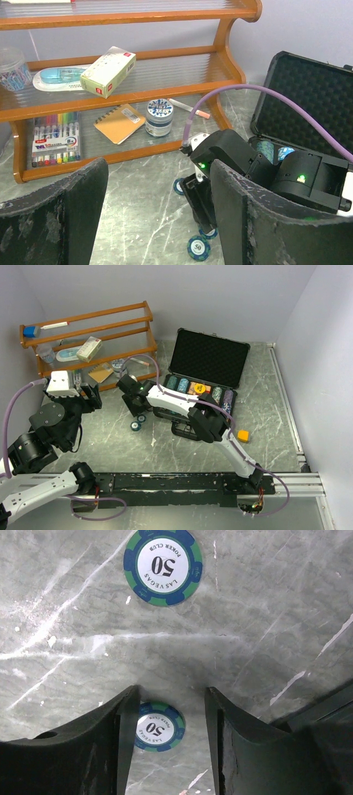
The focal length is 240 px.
pixel <213, 173> z-depth ... 136 mm
the cream carton located at <108, 72> distance to camera ... 434 mm
depth of pixel <62, 214> ... 83 mm
pixel <242, 49> camera depth ... 696 mm
est. distance pixel <242, 49> to the cream carton located at <108, 72> ... 432 mm
